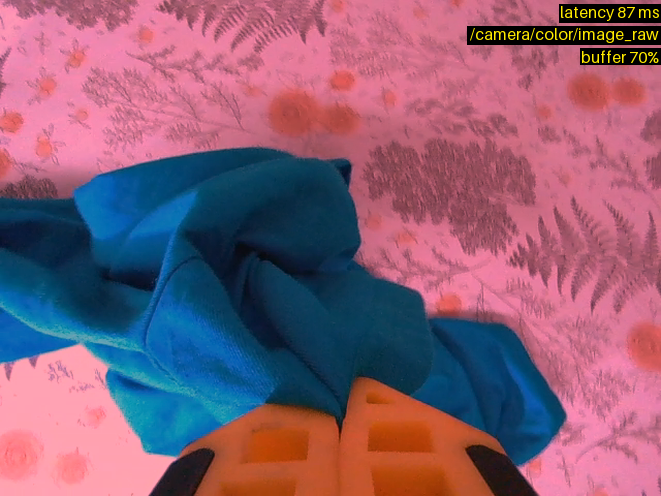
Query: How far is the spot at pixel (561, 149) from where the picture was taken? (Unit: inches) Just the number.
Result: 14
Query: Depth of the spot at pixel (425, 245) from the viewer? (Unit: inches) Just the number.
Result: 13
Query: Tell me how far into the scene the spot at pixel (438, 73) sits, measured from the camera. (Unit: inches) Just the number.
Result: 15
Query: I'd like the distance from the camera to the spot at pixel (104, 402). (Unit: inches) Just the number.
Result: 12
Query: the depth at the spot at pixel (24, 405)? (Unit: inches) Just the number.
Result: 12
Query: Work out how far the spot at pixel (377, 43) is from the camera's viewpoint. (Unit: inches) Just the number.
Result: 15
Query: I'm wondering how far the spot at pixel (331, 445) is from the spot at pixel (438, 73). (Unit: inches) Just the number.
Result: 15
